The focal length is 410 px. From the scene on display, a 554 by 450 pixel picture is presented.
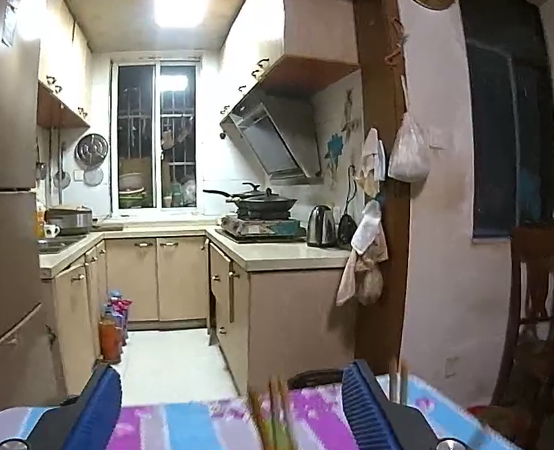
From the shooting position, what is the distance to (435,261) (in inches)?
63.64

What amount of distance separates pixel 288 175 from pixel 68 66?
1.624 meters

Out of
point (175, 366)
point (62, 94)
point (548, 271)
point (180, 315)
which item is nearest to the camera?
point (548, 271)

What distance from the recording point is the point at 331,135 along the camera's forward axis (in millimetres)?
2214

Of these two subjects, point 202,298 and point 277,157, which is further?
point 202,298

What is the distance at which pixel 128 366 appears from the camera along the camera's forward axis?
238.3 cm

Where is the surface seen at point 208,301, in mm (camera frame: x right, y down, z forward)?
(-500, 565, 2996)

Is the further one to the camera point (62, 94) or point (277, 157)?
point (277, 157)

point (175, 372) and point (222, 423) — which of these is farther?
point (175, 372)

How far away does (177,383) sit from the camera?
7.268ft

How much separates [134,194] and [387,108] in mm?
2538

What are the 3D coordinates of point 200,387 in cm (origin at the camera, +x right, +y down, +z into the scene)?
(-42.4, 91.3, 218.6)

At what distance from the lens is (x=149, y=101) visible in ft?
11.281

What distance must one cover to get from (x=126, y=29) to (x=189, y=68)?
0.823 metres

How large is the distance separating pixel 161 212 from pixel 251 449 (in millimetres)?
3175

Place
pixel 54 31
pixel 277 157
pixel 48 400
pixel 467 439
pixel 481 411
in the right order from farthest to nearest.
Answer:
pixel 277 157 → pixel 54 31 → pixel 481 411 → pixel 48 400 → pixel 467 439

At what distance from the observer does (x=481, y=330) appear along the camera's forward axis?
175.7cm

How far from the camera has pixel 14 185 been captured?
0.925m

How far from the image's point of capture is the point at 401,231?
1.576 meters

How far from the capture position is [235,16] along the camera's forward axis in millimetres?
2714

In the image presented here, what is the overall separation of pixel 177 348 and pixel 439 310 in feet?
6.013

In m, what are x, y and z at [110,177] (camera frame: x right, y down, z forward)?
(-1.396, -0.416, 3.300)
